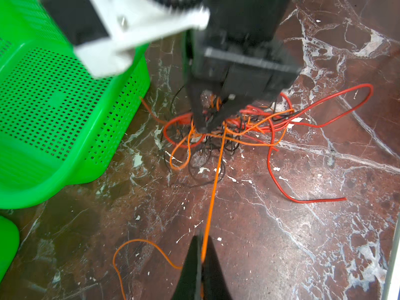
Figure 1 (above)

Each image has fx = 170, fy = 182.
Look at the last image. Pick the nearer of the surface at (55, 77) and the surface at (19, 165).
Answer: The surface at (19, 165).
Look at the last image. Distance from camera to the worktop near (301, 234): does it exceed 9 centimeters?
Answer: Yep.
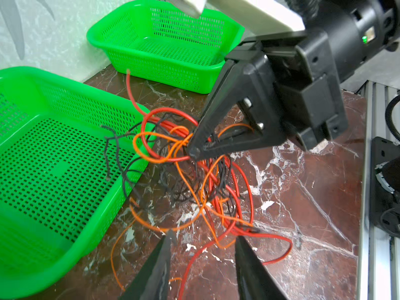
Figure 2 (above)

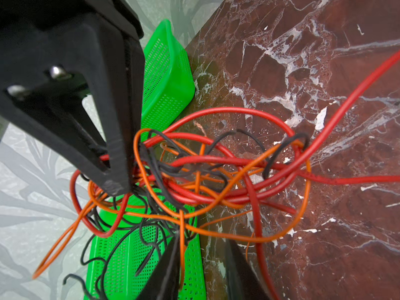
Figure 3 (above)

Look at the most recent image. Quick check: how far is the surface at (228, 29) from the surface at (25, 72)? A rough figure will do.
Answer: About 42 centimeters.
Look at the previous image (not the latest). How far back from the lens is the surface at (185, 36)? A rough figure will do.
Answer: About 56 centimeters.
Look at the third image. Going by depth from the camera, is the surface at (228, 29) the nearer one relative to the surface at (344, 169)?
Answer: Nope.
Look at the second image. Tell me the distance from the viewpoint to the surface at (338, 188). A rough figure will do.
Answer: About 32 centimeters.
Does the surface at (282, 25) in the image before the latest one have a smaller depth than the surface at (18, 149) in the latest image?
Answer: Yep.
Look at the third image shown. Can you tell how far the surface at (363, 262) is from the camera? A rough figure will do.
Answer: About 15 centimeters.
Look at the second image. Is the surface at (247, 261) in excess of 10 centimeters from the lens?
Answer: Nope.
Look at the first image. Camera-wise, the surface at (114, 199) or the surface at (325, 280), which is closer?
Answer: The surface at (325, 280).
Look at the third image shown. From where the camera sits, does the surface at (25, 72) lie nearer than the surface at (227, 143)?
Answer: Yep.
